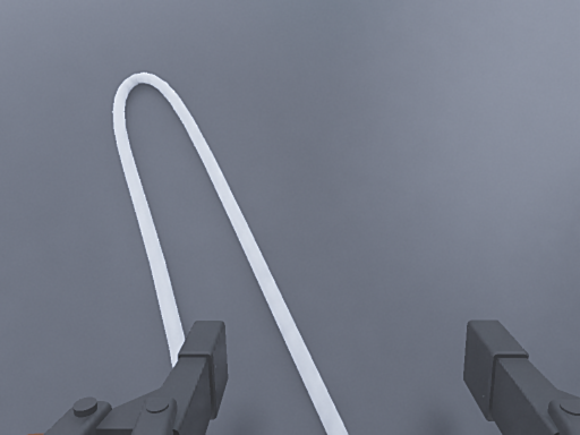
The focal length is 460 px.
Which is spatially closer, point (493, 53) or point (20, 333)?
point (20, 333)

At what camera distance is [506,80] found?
269 millimetres

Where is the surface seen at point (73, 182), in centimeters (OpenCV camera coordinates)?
(-11.2, -1.8, 23.6)

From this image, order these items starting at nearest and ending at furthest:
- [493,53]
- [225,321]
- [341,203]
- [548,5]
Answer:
[225,321] → [341,203] → [493,53] → [548,5]

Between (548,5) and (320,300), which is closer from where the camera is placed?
(320,300)

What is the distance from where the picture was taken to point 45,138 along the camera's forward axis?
260mm

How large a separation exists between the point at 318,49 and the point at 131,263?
18.8 centimetres

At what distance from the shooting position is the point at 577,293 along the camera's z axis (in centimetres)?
17.9

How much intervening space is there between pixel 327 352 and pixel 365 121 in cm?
13.5

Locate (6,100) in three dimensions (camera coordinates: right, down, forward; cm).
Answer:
(-17.7, -7.3, 28.7)

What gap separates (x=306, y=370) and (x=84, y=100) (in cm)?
21.9

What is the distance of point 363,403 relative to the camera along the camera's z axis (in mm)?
158

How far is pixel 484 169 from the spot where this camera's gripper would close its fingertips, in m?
0.14

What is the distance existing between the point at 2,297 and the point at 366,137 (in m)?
0.19

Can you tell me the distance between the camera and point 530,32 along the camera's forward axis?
30.0cm

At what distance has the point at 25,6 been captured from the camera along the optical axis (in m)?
0.37

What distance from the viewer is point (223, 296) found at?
0.19 meters

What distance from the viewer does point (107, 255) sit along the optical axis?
205 millimetres

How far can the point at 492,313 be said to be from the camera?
0.578ft

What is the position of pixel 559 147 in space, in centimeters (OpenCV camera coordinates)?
(13.5, -3.5, 23.1)

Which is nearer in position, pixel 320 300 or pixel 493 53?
pixel 320 300

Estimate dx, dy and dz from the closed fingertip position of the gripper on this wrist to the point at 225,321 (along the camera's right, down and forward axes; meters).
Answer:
(-0.041, 0.002, 0.046)

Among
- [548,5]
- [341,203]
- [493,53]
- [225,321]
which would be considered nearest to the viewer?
[225,321]

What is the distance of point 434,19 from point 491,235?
0.19 m

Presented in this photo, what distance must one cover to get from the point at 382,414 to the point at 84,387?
0.351 feet

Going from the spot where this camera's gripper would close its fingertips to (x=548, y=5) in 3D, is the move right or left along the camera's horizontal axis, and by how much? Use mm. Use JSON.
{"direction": "right", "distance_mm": 165}
